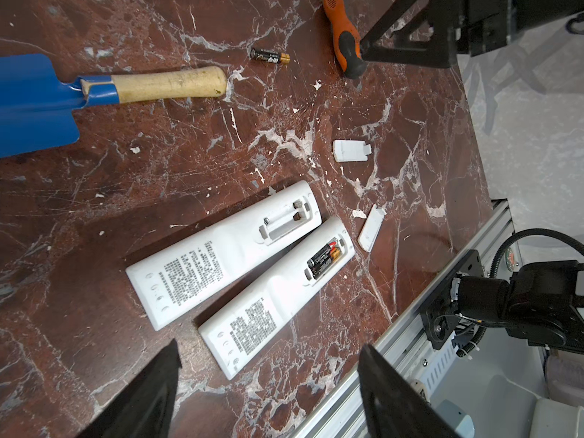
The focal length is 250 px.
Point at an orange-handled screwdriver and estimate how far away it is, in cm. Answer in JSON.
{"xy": [347, 39], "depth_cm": 29.7}
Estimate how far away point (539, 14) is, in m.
0.168
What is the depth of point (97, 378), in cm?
17.5
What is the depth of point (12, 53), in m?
0.165
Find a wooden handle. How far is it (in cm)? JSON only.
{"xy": [199, 83], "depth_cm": 20.7}
